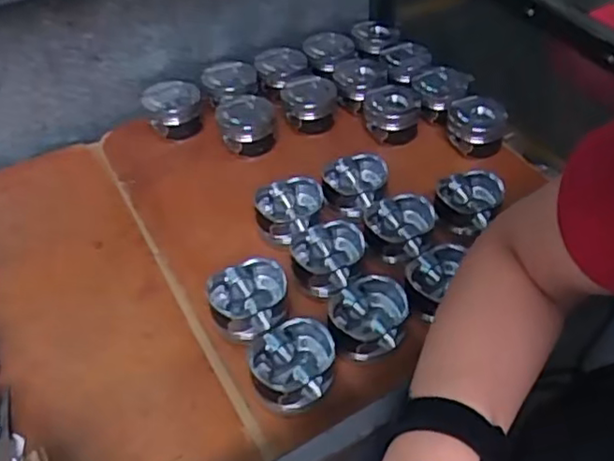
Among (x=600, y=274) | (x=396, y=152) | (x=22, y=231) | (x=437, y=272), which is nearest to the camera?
(x=600, y=274)

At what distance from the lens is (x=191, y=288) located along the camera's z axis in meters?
0.745

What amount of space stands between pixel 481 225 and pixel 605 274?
445mm

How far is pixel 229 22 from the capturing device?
37.58 inches

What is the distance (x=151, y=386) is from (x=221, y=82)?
48.2 cm

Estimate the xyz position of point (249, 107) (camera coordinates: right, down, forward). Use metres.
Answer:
(-0.081, -0.174, 0.899)

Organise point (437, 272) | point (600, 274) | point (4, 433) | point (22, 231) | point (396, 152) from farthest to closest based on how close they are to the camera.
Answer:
point (396, 152), point (22, 231), point (437, 272), point (4, 433), point (600, 274)

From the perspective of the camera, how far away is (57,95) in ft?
2.933

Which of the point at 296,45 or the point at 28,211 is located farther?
the point at 296,45

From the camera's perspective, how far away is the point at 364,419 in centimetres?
40.1

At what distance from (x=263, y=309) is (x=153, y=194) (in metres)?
0.300

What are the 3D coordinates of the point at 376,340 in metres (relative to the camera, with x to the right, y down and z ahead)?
(0.071, 0.112, 0.639)

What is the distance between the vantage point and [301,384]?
0.604m

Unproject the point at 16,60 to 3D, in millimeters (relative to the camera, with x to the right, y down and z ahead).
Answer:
(-375, -220, 846)

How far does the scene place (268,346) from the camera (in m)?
0.636

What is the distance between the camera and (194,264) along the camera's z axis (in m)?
0.791

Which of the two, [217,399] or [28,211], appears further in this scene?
[28,211]

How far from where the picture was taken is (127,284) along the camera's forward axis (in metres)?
0.753

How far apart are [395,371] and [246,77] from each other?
51.9cm

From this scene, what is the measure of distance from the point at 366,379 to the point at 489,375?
0.994ft

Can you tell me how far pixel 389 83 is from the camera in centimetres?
93.8

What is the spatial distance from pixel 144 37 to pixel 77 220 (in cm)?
28.7

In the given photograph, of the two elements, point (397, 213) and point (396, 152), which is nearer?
point (397, 213)
